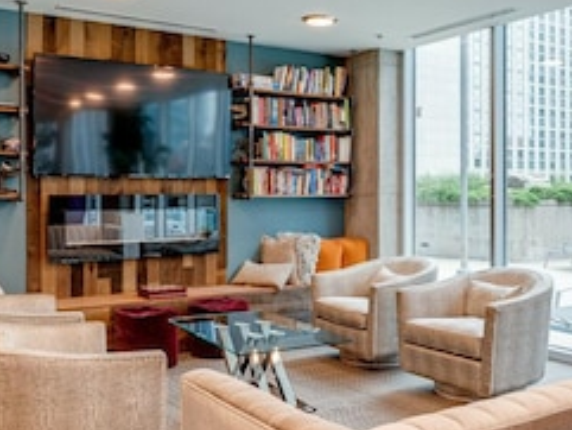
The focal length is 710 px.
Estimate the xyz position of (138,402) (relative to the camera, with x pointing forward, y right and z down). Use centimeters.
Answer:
(297, -57, 74)

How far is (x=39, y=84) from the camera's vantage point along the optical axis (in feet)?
18.5

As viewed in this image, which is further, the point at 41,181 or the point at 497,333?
the point at 41,181

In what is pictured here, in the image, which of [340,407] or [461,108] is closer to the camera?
[340,407]

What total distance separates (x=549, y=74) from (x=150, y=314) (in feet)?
11.7

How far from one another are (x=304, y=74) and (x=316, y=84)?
150 mm

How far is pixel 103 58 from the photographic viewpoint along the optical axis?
5.93 meters

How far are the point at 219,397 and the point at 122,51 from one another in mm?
4628

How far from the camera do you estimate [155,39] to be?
6149 mm

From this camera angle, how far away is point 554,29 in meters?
5.39

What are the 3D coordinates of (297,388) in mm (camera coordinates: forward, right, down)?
(4594, 95, 1093)

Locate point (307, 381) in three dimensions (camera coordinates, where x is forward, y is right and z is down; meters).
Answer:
(4.74, 0.16, 1.08)

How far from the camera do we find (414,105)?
6.78m

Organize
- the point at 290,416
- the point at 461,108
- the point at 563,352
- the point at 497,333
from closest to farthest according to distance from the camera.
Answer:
the point at 290,416
the point at 497,333
the point at 563,352
the point at 461,108

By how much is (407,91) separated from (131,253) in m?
2.93

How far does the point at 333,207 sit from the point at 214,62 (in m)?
1.83

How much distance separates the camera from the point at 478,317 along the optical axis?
468 cm

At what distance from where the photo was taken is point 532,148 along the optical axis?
5.64 m

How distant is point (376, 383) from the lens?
466cm

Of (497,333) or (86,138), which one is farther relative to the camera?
(86,138)

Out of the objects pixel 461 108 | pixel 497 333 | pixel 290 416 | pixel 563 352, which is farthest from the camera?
pixel 461 108

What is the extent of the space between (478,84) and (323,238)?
2.11 m

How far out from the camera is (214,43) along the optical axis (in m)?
6.38
